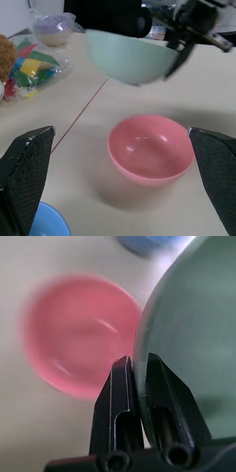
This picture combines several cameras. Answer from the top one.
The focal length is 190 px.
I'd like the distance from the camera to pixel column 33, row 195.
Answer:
7.0 centimetres
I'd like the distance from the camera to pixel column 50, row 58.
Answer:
49.1 centimetres
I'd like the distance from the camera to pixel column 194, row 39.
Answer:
27.0 centimetres
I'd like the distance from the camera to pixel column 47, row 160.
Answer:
8.6 centimetres
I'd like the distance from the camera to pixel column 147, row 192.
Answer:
27.6 centimetres
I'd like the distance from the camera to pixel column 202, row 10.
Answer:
24.8 centimetres
